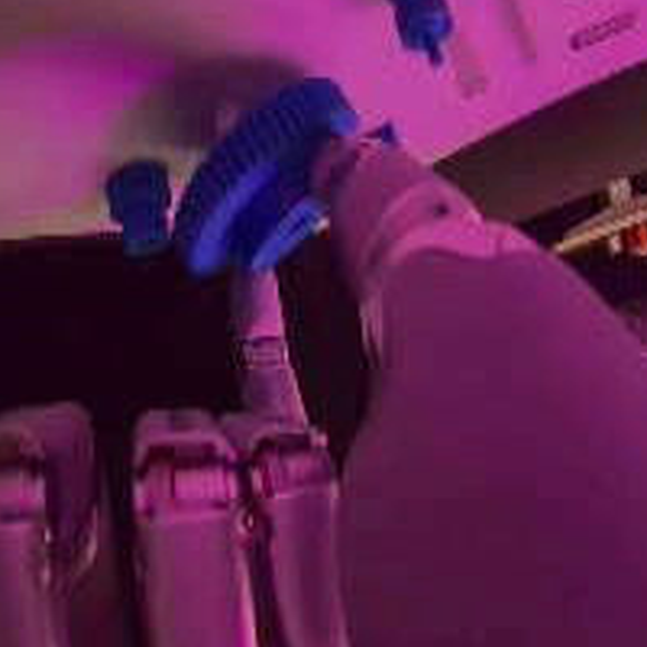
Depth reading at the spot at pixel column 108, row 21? about 8.0 cm
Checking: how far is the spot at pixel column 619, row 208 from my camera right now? about 129.1 cm
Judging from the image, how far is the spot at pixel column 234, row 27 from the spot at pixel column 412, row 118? about 10.1 cm
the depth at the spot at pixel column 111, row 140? about 11.9 cm
